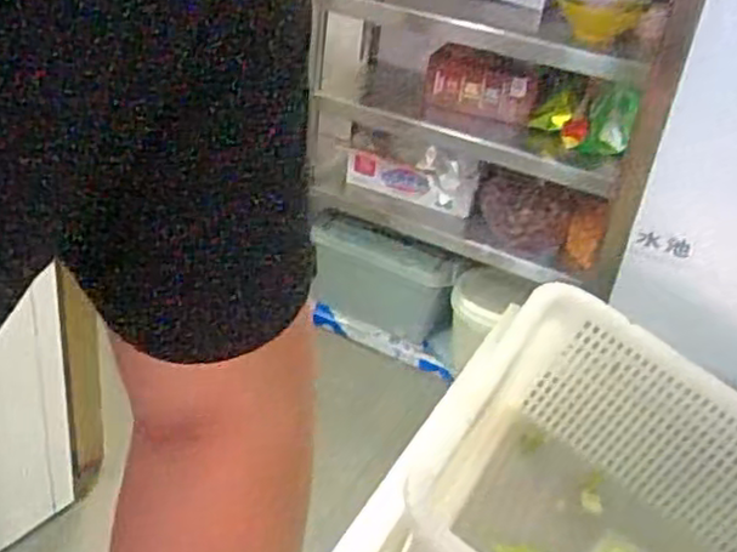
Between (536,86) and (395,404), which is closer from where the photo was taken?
(536,86)

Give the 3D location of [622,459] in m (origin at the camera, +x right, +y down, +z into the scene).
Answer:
(0.237, 0.172, 0.831)

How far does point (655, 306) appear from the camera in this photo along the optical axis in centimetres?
114.8

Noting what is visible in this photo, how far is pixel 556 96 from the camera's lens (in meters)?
1.761

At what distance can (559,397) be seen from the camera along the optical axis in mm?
826

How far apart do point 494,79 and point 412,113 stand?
7.92 inches

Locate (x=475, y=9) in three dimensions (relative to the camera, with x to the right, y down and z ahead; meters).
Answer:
(0.223, -0.562, 1.795)

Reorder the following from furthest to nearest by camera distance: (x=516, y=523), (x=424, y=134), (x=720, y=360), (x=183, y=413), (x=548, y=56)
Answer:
(x=424, y=134) → (x=548, y=56) → (x=720, y=360) → (x=516, y=523) → (x=183, y=413)

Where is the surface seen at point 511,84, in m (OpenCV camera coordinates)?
(0.296, -0.399, 1.788)

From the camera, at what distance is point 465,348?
203.5cm

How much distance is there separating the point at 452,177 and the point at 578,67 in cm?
34.8

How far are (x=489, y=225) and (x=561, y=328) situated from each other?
1212 millimetres

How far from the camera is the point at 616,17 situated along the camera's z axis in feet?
5.139

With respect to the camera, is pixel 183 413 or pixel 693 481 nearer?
pixel 183 413

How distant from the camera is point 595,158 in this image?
1.650m

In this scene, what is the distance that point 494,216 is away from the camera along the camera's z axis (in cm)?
197.8

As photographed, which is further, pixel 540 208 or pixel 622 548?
pixel 540 208

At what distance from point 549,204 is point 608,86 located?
0.322 metres

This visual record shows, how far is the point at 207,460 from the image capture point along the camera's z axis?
1.439ft

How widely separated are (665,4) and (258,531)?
132.8 cm

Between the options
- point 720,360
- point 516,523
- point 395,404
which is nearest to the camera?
point 516,523

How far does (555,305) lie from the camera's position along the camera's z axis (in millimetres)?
765

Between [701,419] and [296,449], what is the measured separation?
1.545ft
